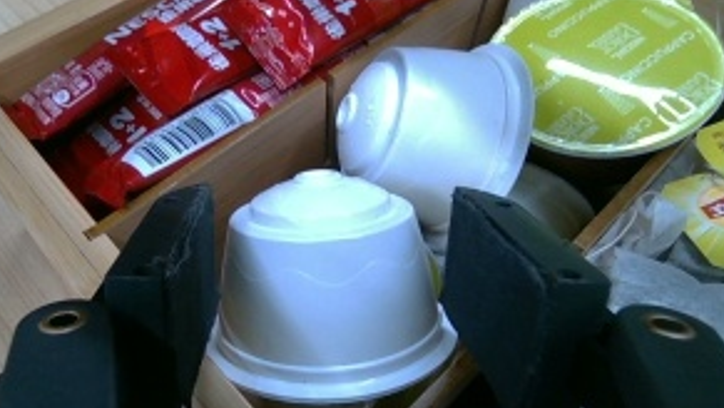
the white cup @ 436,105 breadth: 1.7in
